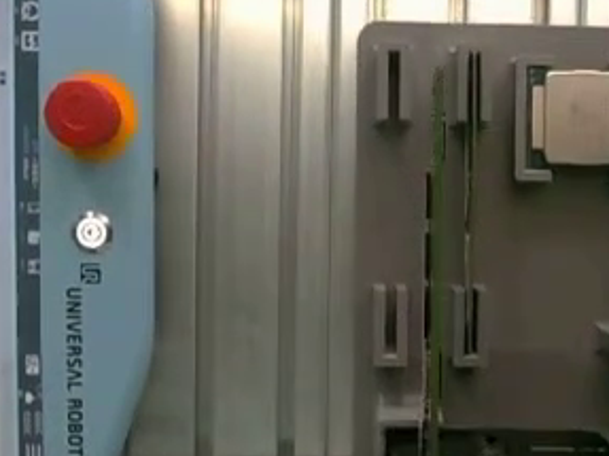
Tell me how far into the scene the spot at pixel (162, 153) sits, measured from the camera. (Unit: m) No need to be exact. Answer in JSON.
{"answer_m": 0.41}
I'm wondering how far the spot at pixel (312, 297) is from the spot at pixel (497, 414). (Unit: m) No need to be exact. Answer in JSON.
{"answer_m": 0.10}
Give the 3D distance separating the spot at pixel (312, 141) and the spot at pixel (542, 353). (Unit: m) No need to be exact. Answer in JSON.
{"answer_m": 0.15}
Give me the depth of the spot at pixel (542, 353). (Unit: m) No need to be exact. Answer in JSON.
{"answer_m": 0.39}
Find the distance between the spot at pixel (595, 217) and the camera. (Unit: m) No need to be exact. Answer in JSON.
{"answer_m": 0.39}
